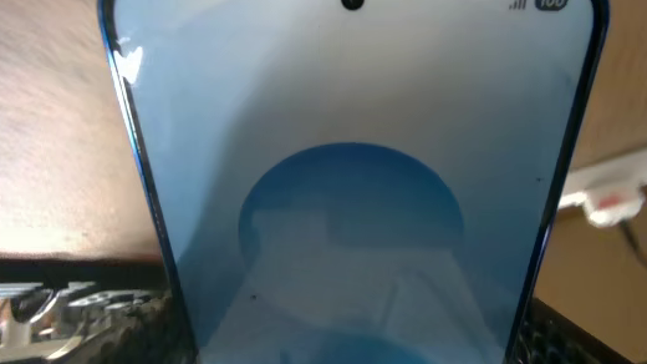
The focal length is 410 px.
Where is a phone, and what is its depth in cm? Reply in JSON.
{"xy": [352, 91], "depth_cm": 6.4}
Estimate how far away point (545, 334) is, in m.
0.08
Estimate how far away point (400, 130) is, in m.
0.07
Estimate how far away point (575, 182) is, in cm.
43.3
